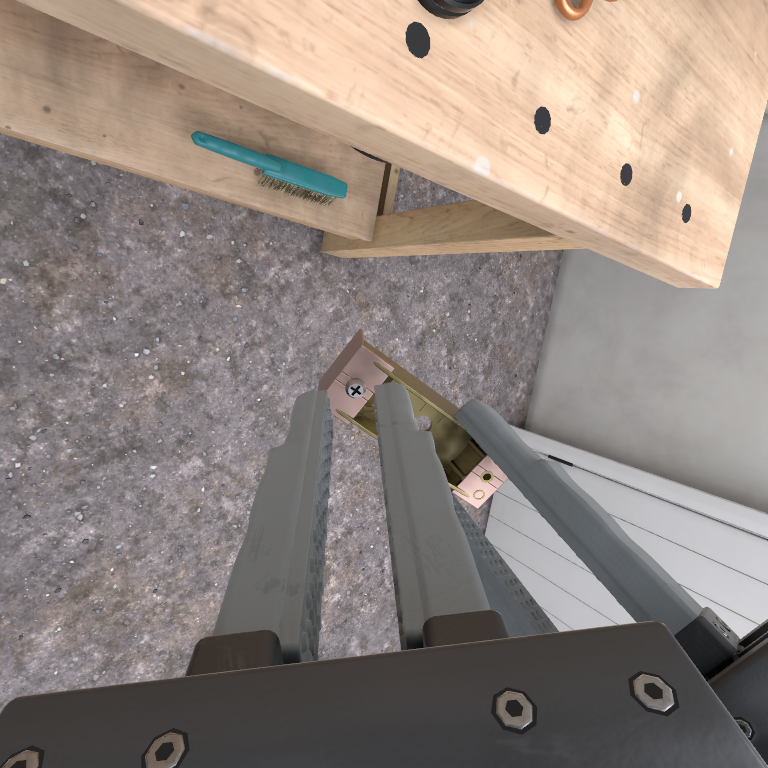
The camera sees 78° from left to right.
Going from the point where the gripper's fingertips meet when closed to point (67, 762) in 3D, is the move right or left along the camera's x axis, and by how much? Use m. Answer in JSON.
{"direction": "left", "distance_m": 0.022}

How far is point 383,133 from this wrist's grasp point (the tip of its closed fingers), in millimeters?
206

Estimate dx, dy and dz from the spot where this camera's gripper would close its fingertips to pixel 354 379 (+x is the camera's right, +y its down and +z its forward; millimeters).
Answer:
(0, -10, 15)

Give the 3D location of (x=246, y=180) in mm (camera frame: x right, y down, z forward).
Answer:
(-246, -364, 848)

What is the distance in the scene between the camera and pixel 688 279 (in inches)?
21.42

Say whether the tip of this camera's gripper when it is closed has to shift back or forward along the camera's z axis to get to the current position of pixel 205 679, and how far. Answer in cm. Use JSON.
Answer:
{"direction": "back", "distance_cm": 11.1}

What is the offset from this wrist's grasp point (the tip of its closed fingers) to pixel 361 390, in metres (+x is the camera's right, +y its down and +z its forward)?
(0.002, -0.006, 0.015)

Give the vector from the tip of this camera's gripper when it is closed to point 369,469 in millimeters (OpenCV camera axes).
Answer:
(-33, 251, 1272)

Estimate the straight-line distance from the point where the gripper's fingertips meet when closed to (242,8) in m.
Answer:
0.209

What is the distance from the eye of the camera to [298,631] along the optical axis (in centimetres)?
7.5

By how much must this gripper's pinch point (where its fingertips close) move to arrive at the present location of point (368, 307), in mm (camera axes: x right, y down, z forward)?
(-32, -222, 1158)

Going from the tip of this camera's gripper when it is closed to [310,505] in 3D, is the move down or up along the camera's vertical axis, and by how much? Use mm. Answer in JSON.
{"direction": "down", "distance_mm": 18}

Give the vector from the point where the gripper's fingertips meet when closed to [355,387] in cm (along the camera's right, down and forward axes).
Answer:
(0.0, -0.7, 1.4)

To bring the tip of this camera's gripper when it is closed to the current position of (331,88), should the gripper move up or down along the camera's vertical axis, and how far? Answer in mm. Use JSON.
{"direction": "up", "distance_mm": 171}

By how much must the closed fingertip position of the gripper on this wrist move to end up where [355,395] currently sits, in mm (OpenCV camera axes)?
(0, -4, 15)

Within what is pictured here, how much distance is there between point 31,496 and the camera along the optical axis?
970 millimetres

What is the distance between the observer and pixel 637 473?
4.388 feet
